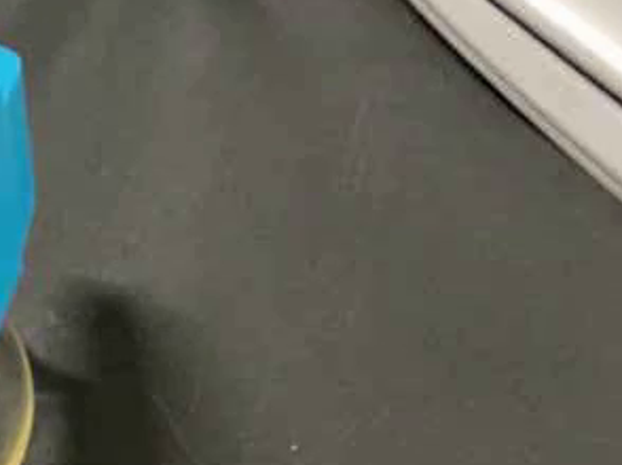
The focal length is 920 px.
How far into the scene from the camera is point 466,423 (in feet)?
0.732

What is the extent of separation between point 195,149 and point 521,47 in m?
0.106

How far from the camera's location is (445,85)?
1.062 ft

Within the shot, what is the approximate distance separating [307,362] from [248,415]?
0.88 inches

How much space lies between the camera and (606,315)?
25.4 cm

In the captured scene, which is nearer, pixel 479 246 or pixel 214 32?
pixel 479 246

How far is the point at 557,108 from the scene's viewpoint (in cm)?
29.7

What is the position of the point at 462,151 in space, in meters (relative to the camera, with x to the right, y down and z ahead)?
(0.046, -0.025, 0.298)

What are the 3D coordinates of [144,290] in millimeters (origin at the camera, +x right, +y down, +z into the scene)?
(-44, 15, 239)

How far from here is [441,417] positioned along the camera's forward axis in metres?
0.223

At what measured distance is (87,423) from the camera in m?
0.207

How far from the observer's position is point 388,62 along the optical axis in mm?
331

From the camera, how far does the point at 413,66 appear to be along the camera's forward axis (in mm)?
330

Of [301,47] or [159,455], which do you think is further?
[301,47]

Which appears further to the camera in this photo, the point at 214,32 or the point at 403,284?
the point at 214,32

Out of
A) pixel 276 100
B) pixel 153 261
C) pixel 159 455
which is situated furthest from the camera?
pixel 276 100

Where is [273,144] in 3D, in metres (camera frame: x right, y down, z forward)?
(-0.012, -0.027, 0.290)

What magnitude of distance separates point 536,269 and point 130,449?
124 millimetres

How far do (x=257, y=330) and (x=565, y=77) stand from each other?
0.413 ft

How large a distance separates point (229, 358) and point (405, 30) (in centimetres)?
16.8

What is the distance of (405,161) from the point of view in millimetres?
292

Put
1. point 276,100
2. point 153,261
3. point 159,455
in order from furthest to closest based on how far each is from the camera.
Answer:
point 276,100
point 153,261
point 159,455

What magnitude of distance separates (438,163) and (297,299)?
0.075 metres
